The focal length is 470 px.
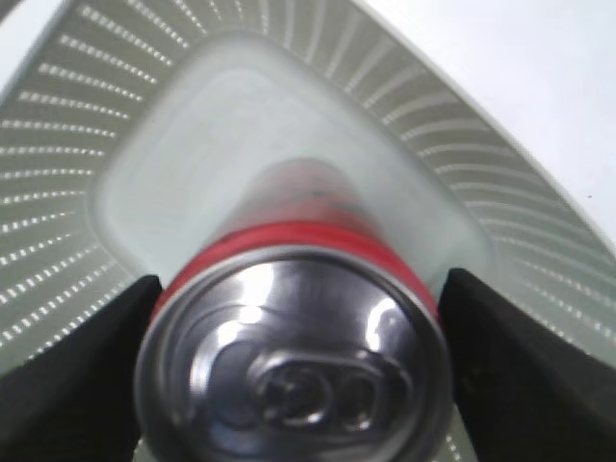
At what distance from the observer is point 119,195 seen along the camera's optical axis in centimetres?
22.1

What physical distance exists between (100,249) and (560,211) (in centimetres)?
21.1

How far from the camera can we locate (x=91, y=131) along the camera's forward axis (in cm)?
19.8

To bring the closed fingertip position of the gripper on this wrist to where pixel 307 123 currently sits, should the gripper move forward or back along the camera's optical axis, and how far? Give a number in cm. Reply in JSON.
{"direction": "forward", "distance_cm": 8.2}

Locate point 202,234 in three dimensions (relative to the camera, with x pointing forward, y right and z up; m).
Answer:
(0.224, -0.051, -0.010)

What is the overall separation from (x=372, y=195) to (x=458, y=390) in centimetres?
11.6

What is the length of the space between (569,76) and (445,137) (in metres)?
0.06

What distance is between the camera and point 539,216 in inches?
8.38

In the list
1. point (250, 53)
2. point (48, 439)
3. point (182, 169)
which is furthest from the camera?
point (182, 169)

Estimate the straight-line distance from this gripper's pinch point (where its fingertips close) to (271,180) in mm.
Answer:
103

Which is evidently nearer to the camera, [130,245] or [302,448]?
[302,448]

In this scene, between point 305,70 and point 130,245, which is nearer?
point 305,70

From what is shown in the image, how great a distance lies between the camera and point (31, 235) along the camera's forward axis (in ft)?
0.64

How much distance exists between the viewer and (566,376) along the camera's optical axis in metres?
0.07

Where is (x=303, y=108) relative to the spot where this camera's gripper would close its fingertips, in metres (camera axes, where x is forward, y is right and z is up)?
(0.080, -0.002, 0.070)

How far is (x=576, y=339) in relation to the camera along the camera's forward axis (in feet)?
0.72

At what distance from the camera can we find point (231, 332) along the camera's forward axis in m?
0.08

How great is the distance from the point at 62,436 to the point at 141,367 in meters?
0.02

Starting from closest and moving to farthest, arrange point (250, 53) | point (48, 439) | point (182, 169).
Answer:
1. point (48, 439)
2. point (250, 53)
3. point (182, 169)

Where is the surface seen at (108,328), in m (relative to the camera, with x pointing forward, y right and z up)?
(0.091, -0.039, -0.022)

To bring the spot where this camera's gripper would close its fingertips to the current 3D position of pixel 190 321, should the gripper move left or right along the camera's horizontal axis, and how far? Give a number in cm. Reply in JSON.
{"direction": "left", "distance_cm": 2.1}

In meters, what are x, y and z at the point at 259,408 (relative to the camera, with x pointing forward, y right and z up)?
(0.083, -0.009, -0.034)

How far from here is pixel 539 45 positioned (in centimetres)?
19.7

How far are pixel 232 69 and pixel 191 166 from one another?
47mm

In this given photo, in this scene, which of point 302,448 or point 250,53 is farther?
point 250,53

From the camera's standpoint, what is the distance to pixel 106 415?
8.8 cm

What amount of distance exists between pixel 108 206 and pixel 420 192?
0.14 m
